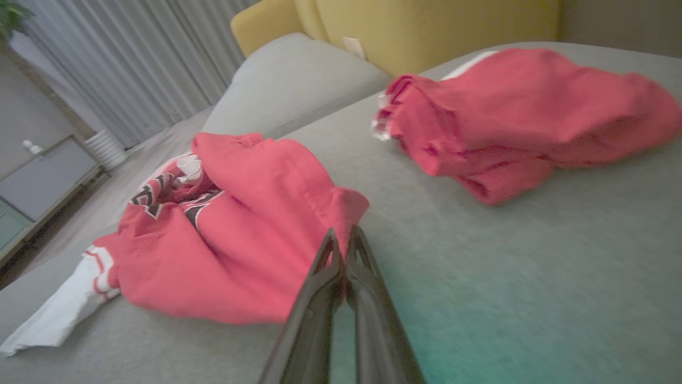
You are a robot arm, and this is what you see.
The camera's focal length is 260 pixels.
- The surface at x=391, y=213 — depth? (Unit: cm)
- 18.1 cm from the camera.
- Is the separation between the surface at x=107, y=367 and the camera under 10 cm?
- no
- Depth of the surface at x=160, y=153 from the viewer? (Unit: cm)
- Estimated at 248.9 cm.
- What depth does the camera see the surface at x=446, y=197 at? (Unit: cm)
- 17.5 cm, roughly.
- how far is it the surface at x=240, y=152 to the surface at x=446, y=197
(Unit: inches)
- About 6.6 in apart.
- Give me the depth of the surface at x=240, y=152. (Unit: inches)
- 8.7 in, roughly.
